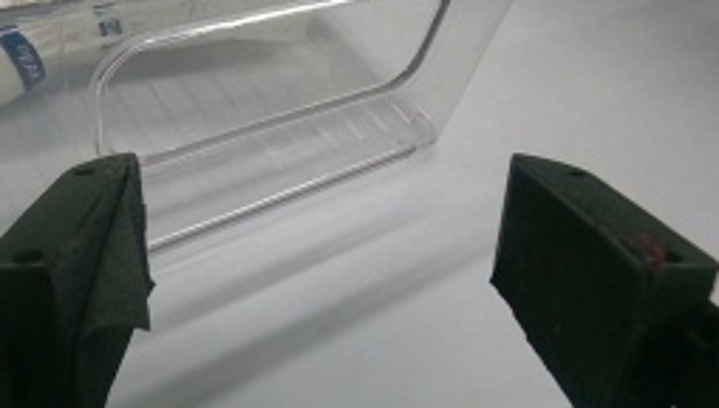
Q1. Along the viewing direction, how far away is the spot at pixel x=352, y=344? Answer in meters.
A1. 0.158 meters

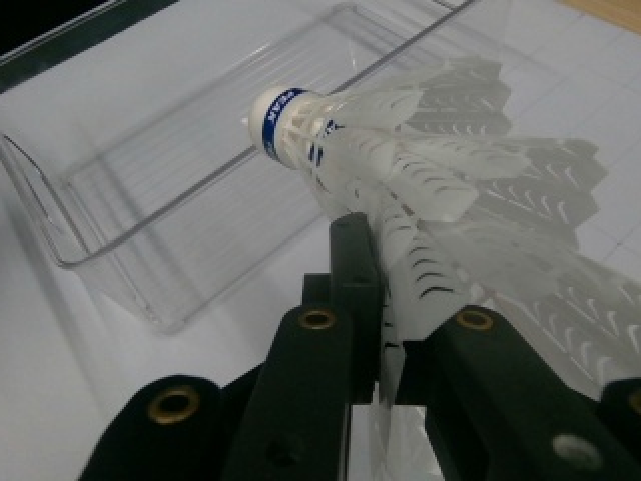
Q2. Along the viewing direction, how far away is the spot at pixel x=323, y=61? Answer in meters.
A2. 0.316 meters

